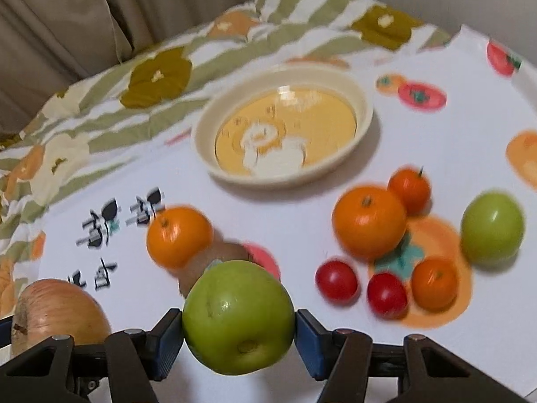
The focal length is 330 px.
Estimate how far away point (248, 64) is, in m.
0.780
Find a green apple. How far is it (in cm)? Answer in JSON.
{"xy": [239, 314], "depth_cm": 12.0}
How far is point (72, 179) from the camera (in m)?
0.823
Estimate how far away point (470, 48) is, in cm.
32.5
